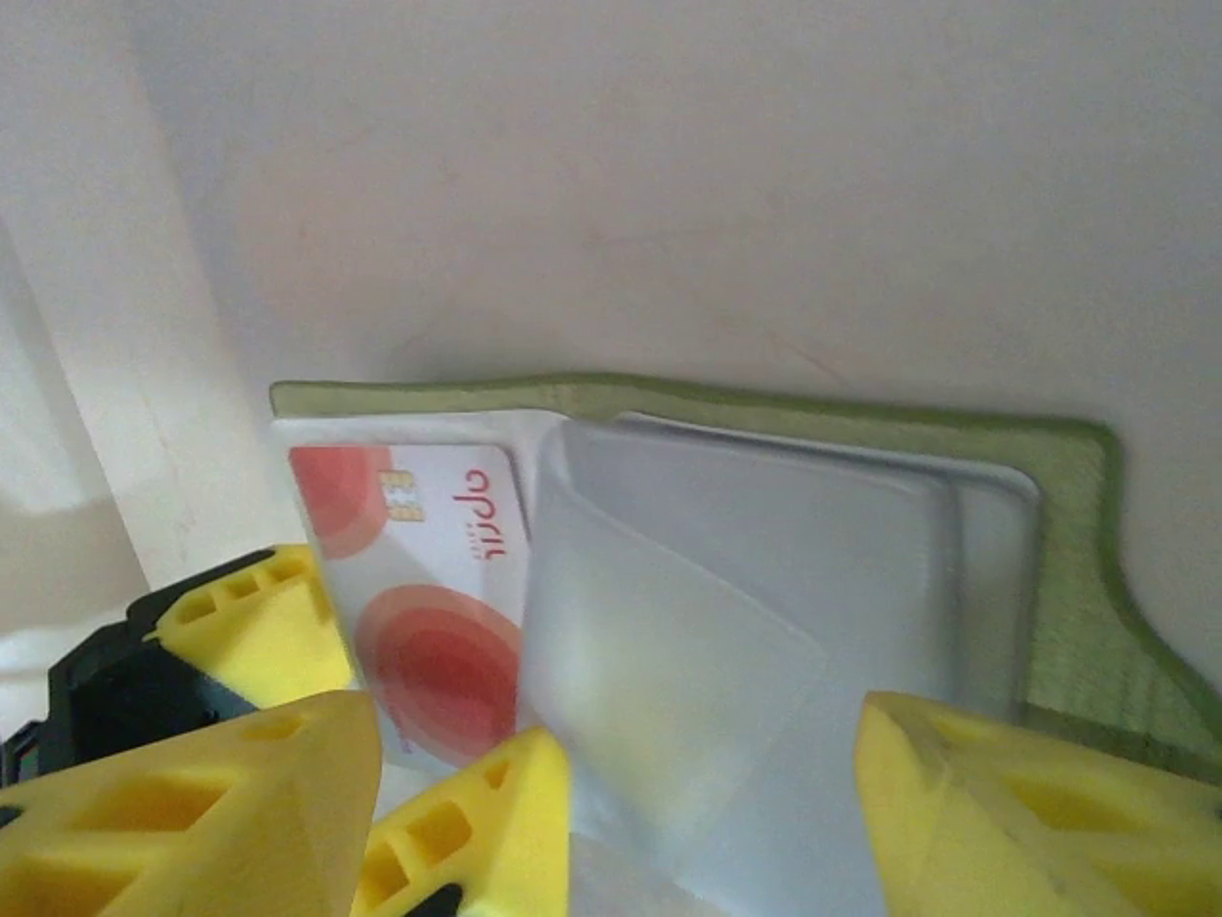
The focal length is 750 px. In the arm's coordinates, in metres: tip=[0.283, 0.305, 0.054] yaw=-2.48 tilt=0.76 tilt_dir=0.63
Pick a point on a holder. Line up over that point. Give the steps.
Holder: pixel (1070, 575)
Where the gripper would land: (788, 594)
Error right in the image ≈ 0.036 m
Error up in the image ≈ 0.020 m
Image right, in the arm's axes = (cos(yaw), sin(yaw)) = (cos(-2.48), sin(-2.48)) = (-0.789, -0.614)
Image up, in the arm's axes = (-sin(yaw), cos(yaw)) = (0.614, -0.789)
Move = error right × image right + error up × image up = 0.036 × (-0.789, -0.614) + 0.020 × (0.614, -0.789) = (-0.016, -0.038) m
Target = tip + move = (0.283, 0.305) + (-0.016, -0.038) = (0.267, 0.267) m
Length of the move = √((-0.016)² + (-0.038)²) = 0.041 m
Lined up before moving (within 0.02 m)? 0.041 ≥ 0.02, so no
